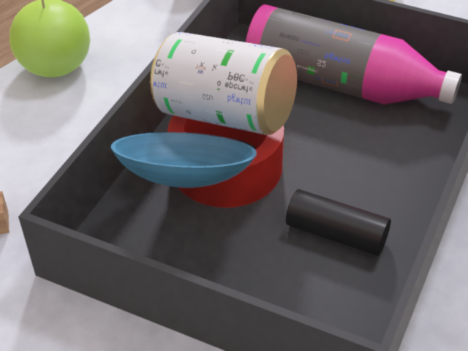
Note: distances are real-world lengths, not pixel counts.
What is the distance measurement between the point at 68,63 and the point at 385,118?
0.326m

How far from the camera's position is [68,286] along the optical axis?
0.705m

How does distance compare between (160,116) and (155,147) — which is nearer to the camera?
(155,147)

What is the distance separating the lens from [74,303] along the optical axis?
0.698m

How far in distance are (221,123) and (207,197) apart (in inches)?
2.84

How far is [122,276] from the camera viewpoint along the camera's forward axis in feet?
2.150

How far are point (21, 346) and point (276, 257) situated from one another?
0.722 feet

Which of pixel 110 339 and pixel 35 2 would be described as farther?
pixel 35 2

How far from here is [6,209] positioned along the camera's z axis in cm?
76.1

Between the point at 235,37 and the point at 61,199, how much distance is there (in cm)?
32.6

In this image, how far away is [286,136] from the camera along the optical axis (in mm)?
829

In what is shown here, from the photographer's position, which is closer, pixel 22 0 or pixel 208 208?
pixel 208 208

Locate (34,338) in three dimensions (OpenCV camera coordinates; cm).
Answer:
(-15.8, 13.0, 67.4)

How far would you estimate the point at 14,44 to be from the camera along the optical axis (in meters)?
0.862

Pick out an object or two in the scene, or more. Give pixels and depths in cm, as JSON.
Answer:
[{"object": "bottle", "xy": [352, 58], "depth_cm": 82.4}, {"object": "can", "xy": [224, 82], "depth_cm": 70.3}]

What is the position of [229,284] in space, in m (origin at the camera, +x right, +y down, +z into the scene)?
(-0.004, 0.090, 0.705)

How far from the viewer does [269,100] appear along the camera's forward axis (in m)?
0.703

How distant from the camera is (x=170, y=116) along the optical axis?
2.795 ft
